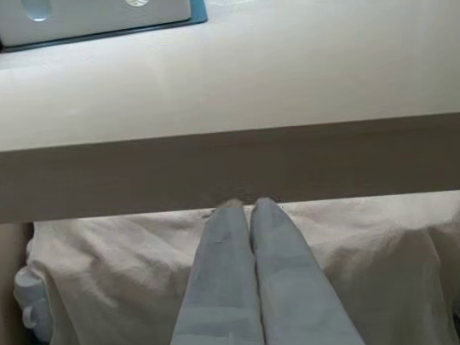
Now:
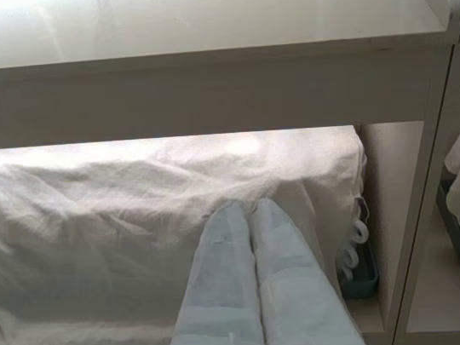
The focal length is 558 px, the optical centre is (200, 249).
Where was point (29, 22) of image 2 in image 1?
[170, 80]
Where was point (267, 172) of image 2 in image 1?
[388, 220]
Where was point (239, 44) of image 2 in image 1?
[426, 110]
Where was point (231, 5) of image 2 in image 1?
[389, 62]
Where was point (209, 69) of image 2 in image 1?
[390, 135]
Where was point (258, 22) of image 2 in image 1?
[431, 83]
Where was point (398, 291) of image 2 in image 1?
out of view
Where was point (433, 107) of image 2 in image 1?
out of view
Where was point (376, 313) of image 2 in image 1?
out of view
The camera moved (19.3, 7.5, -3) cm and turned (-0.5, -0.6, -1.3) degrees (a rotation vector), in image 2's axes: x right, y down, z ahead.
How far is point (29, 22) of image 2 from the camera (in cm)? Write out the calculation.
In image 1: (170, 80)
Lens distortion: small
With the camera's turn undone = (170, 80) rotated by (0.5, 0.6, 1.3) degrees = (180, 74)
Shift in x = 180 - 29 = 151 px
Pixels from centre = 180 - 200 = -20 px
Depth = (focal length * move right - pixels from centre * move ahead) / shift = (558 * 19.3 - (-20) * (-3)) / 151 = (10769.4 - 60) / 151 = 10709.4 / 151 = 70.9 cm
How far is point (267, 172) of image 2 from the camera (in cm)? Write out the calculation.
In image 1: (388, 220)
Lens distortion: small
With the camera's turn undone = (388, 220) rotated by (0.5, 0.6, 1.3) degrees = (395, 219)
Shift in x = 395 - 267 = 128 px
Pixels from centre = 395 - 200 = 195 px
Depth = (focal length * move right - pixels from centre * move ahead) / shift = (558 * 19.3 - 195 * (-3)) / 128 = (10769.4 - (-585)) / 128 = 11354.4 / 128 = 88.7 cm
